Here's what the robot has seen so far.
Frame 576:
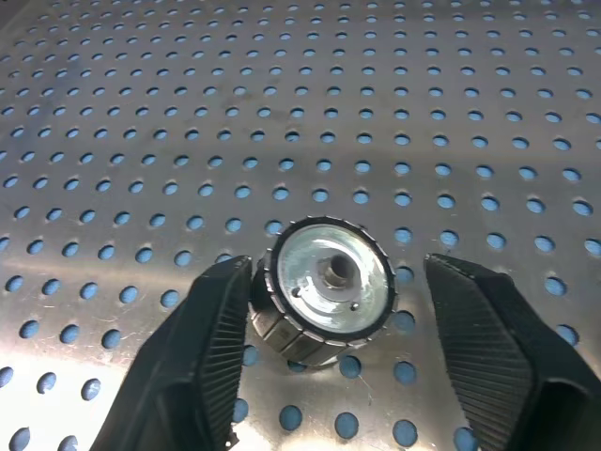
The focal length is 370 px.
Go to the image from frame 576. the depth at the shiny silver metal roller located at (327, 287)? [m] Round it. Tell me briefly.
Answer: Depth: 0.10 meters.
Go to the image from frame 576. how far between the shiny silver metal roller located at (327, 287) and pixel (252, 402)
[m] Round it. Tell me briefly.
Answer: Looks like 0.05 meters.
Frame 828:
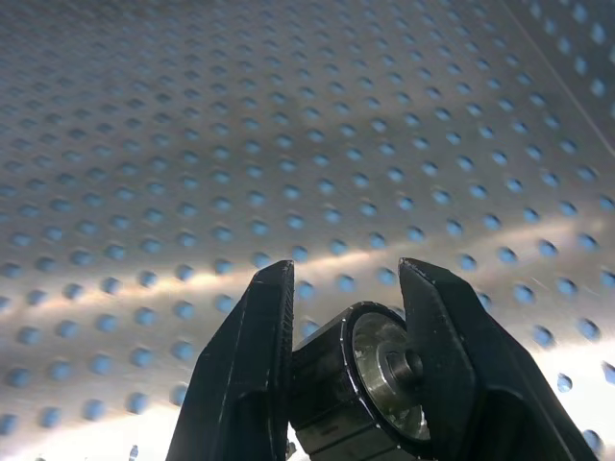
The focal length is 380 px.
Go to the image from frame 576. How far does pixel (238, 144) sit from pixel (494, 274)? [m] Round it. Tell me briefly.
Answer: Straight line: 0.14 meters.
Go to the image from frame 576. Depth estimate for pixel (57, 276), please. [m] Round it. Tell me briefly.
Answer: Depth: 0.15 meters.
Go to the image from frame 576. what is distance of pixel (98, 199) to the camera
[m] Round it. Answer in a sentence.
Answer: It's 0.17 meters away.
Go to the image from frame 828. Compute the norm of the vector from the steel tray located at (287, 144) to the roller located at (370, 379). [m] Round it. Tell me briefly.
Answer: 0.15 meters or so.
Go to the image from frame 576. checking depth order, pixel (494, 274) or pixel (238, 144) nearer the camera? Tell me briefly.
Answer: Looks like pixel (494, 274).
